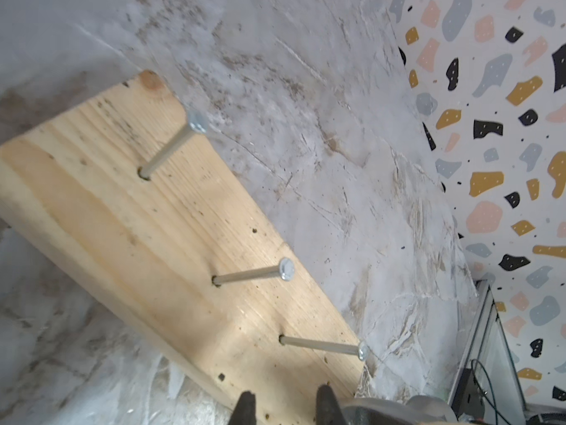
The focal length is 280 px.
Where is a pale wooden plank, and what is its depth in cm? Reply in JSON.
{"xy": [148, 227], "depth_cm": 11.2}
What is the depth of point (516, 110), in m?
0.434
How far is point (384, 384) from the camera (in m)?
0.268
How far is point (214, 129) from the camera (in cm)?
18.5
